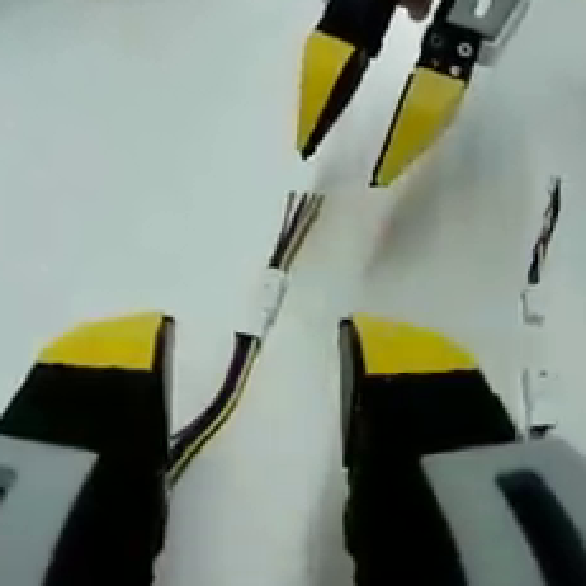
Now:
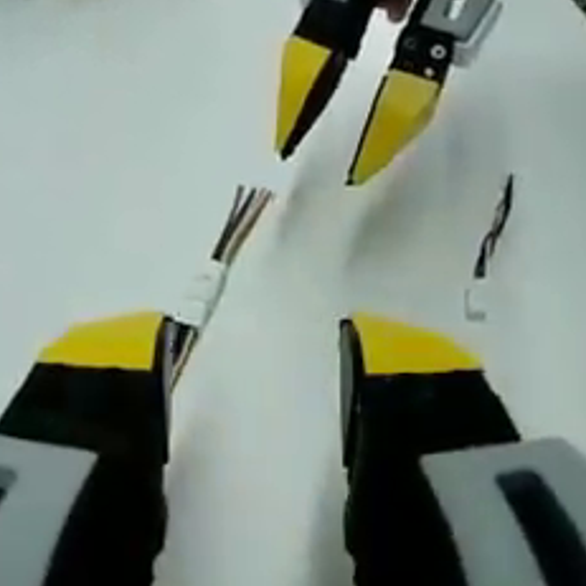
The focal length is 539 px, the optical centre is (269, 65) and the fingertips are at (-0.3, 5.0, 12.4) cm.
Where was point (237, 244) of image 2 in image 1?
[293, 252]
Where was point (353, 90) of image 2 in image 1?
[376, 87]
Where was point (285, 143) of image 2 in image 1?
[307, 141]
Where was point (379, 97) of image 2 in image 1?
[405, 95]
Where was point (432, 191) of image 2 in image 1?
[470, 194]
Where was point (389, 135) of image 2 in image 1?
[414, 135]
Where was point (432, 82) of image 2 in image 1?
[458, 81]
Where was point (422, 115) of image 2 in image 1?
[447, 114]
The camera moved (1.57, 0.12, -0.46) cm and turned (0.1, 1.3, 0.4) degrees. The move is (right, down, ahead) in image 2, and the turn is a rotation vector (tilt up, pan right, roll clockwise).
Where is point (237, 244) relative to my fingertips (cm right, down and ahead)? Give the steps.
Same point in image 1: (293, 252)
Lens distortion: too large to triangulate
Estimated depth: about 23.5 cm
Right of the camera: about -1.5 cm
Down from the camera: about 8.1 cm
Offset = (right, down, depth) - fingertips = (-1.5, 8.1, 23.5) - (-0.3, 5.0, 12.4) = (-1.2, 3.1, 11.1) cm
Is that point where the fingertips would close? no
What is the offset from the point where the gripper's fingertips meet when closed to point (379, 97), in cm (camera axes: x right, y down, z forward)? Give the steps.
Same point in image 1: (405, 95)
Lens distortion: too large to triangulate
Estimated depth: about 20.7 cm
Right of the camera = (x - centre x) * depth / focal length = (379 - 269) * 20.7 / 539 = 4.2 cm
Down from the camera = (y - centre y) * depth / focal length = (97 - 65) * 20.7 / 539 = 1.2 cm
Offset = (right, down, depth) - fingertips = (4.2, 1.2, 20.7) - (-0.3, 5.0, 12.4) = (4.5, -3.8, 8.3) cm
Is that point where the fingertips would close? no
